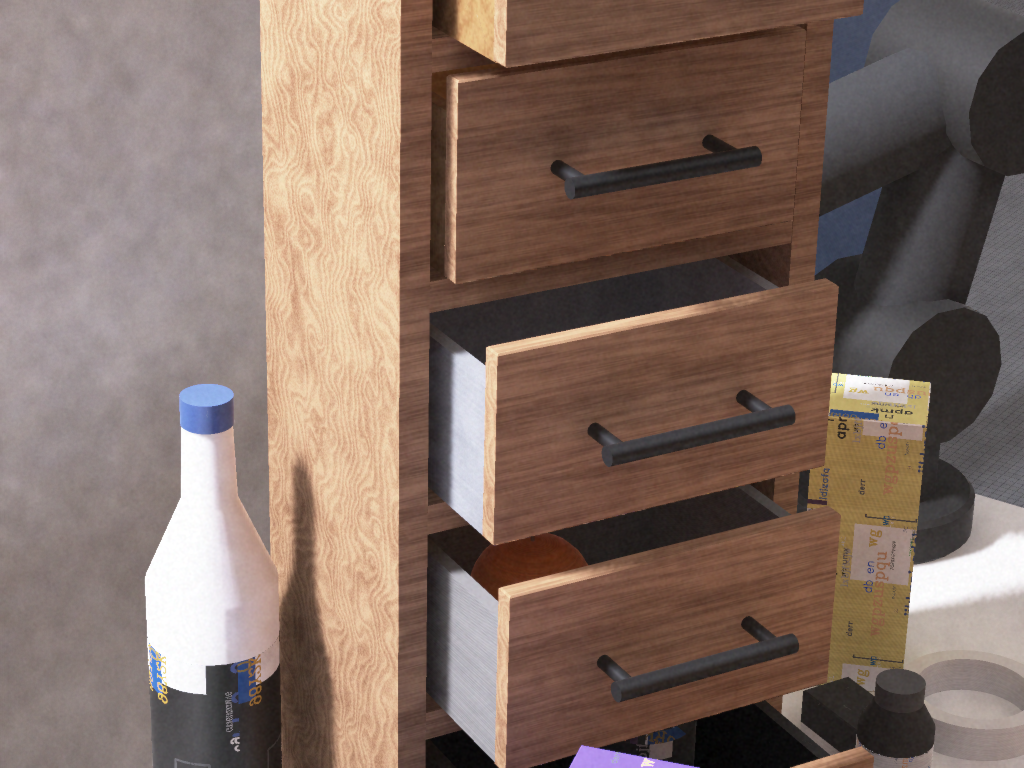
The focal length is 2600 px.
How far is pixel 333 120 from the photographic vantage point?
53.48 inches

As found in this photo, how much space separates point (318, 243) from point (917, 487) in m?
0.48

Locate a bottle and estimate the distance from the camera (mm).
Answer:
(897, 722), 1568 mm

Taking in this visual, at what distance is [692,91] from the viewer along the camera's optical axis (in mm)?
1353

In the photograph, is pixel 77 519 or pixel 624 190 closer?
pixel 624 190

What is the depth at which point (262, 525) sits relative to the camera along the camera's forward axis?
6.901 feet

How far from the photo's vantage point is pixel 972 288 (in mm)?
4009

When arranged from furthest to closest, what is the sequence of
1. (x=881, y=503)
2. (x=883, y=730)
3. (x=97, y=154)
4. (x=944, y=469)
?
1. (x=944, y=469)
2. (x=97, y=154)
3. (x=881, y=503)
4. (x=883, y=730)

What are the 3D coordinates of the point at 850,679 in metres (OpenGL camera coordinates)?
(0.223, -0.195, -1.717)

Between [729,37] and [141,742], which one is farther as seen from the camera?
[141,742]

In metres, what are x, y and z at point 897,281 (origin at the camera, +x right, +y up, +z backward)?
(0.275, 0.073, -1.861)

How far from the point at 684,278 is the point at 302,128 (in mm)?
253

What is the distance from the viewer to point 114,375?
1.90m

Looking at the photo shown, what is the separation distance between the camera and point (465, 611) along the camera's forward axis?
1.39 m

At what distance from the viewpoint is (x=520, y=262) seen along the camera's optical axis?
4.400 ft

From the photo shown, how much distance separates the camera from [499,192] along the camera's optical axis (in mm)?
1318

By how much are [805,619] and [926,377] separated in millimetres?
452

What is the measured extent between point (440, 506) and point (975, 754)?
0.47 m
